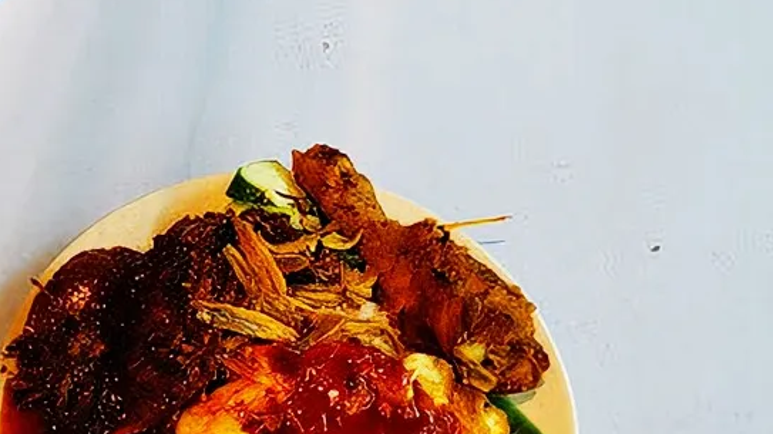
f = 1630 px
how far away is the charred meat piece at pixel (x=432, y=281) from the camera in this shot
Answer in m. In camera coordinates, the charred meat piece at pixel (x=432, y=281) has a depth of 0.706 metres.
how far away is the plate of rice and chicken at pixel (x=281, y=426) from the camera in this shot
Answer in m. In camera coordinates, the plate of rice and chicken at pixel (x=281, y=426) has a depth of 0.659 metres.
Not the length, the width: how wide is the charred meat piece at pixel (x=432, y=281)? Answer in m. The width across the charred meat piece at pixel (x=432, y=281) works out to 0.043 metres.
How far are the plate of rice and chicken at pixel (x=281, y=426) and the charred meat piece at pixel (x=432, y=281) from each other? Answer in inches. Straight-line distance, the plate of rice and chicken at pixel (x=281, y=426) to the charred meat piece at pixel (x=432, y=281): 3.8 inches.
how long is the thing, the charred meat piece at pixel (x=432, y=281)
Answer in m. Physically, the charred meat piece at pixel (x=432, y=281) is about 0.144 metres in length.
